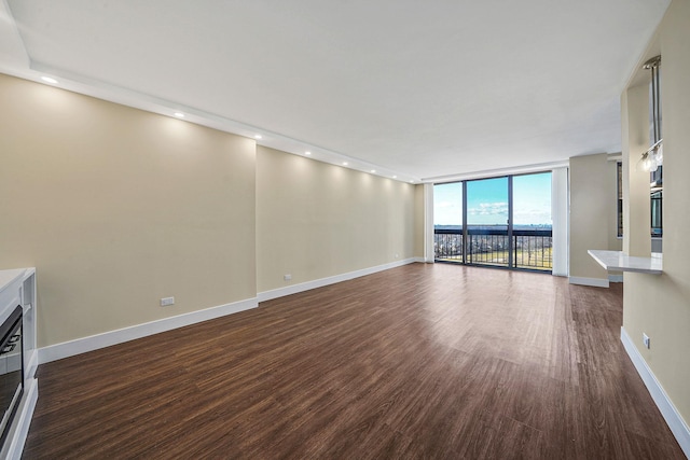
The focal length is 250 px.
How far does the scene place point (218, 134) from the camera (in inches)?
143

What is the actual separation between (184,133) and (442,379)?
400 centimetres

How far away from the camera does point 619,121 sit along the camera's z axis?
349 centimetres

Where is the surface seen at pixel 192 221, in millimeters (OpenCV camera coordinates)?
(-2020, -114, 3371)

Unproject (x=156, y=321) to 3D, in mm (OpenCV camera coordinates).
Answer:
(-2255, 1098, 3051)

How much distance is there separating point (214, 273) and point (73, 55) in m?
2.55

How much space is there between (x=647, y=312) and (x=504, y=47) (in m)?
2.44

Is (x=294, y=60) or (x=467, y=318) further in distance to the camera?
(x=467, y=318)

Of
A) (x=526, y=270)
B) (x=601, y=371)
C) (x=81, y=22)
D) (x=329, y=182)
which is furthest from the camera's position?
(x=526, y=270)

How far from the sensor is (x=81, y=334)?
2.59m

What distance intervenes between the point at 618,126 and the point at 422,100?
3.19m

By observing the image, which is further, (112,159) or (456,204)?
(456,204)

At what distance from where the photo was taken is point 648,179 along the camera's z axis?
2.41 m

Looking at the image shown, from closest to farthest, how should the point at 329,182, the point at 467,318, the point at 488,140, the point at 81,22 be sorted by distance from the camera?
the point at 81,22, the point at 467,318, the point at 488,140, the point at 329,182

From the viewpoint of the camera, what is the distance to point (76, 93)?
8.51 ft

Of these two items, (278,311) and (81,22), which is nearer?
(81,22)

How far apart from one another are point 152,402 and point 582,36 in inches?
166

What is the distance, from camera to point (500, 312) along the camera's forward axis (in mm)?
3664

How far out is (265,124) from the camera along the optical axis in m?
3.62

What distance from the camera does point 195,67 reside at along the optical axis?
229 centimetres

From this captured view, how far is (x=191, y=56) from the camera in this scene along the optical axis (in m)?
2.14

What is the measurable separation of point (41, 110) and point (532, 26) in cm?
427

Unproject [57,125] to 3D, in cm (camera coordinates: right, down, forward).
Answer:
(-282, -102, 249)
